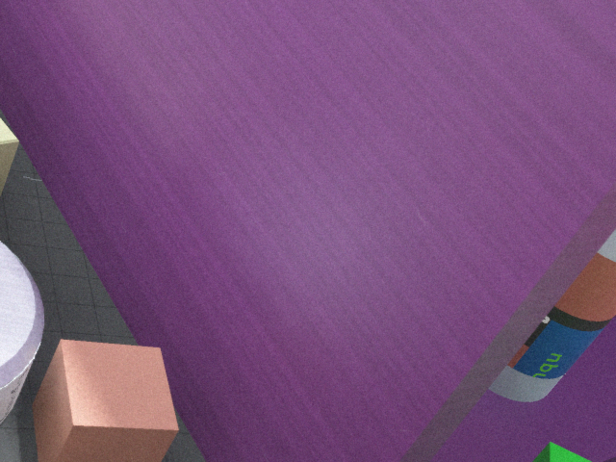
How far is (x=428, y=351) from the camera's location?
0.963 ft

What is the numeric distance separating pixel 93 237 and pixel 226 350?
89 mm

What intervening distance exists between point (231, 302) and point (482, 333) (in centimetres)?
10.6

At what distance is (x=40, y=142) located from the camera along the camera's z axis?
0.448 meters

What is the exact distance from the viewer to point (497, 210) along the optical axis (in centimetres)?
27.2

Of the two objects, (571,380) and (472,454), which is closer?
(472,454)

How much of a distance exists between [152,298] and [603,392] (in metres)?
0.208

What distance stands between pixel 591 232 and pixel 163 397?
15.0 centimetres

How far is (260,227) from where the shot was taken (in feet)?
1.128

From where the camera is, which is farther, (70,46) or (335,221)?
(70,46)

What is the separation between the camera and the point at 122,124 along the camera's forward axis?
0.399 m

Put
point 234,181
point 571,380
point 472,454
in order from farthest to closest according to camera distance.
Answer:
point 571,380
point 472,454
point 234,181

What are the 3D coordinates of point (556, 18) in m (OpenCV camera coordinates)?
(0.058, -0.049, 0.254)

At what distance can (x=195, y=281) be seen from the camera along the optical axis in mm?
373

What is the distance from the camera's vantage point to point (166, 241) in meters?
0.384

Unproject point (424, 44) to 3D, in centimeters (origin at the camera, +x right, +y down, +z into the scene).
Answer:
(3.0, -4.9, 28.6)

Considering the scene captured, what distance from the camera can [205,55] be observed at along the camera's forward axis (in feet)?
1.174

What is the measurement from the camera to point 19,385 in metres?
0.341

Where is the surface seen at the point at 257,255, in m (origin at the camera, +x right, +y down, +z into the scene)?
(-0.016, 0.008, 0.346)

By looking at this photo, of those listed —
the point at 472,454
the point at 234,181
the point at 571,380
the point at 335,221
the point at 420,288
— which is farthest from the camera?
the point at 571,380

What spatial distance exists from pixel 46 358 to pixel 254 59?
12.9 cm

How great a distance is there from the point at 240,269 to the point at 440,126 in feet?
0.321
